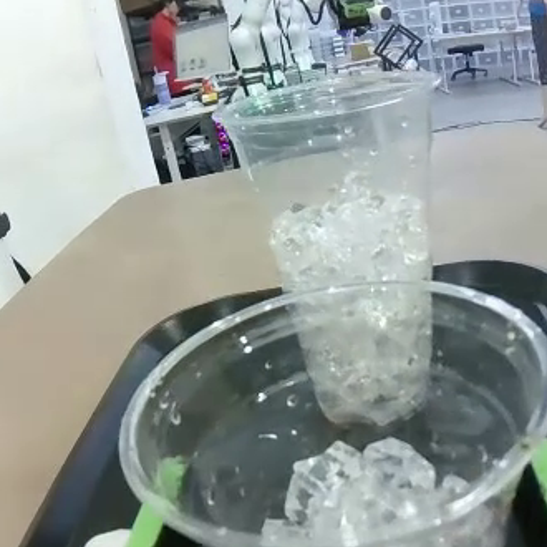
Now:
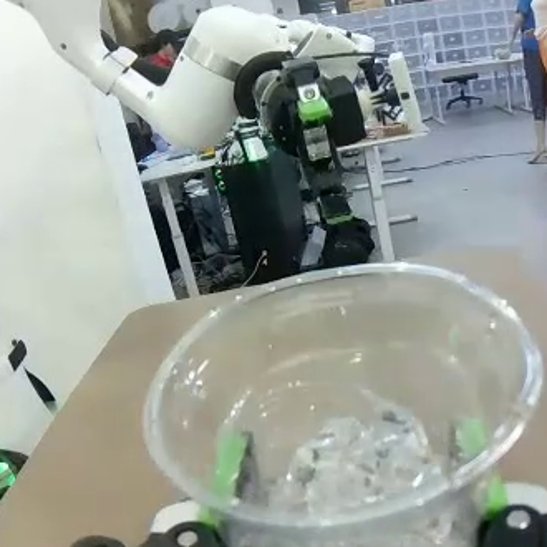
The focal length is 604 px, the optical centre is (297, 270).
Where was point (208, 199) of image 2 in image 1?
[210, 154]
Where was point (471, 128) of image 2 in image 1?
[476, 97]
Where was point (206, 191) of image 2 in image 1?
[208, 146]
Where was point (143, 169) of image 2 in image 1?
[146, 116]
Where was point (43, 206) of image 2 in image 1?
[41, 134]
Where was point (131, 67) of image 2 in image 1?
out of view
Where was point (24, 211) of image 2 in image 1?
[20, 139]
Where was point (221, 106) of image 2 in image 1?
out of view
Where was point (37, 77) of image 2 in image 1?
[39, 2]
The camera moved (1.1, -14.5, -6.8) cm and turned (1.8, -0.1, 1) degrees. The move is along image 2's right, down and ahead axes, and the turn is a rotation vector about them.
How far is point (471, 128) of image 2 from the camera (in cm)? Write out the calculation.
In image 1: (476, 97)
Lens distortion: too large to triangulate
Depth by eye ≈ 528.5 cm
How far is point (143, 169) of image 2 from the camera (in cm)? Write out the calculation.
In image 1: (146, 116)
Lens distortion: too large to triangulate
Depth by eye ≈ 302.2 cm
